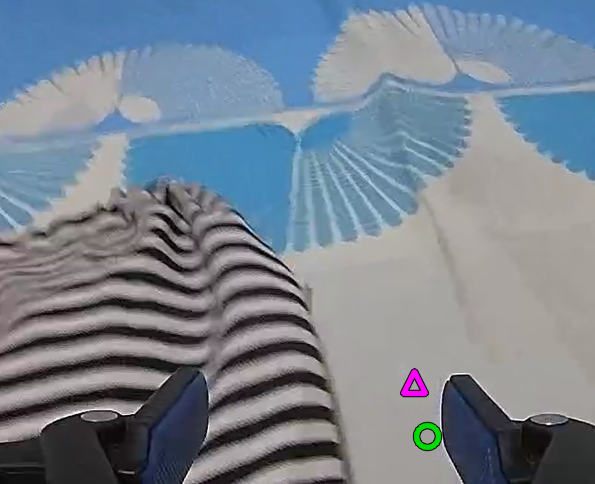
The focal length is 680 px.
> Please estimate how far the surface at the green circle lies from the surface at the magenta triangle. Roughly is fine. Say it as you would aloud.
Three centimetres
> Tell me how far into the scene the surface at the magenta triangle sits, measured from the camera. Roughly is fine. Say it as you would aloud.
Thirty-three centimetres
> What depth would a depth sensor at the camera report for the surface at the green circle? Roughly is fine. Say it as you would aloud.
Thirty centimetres
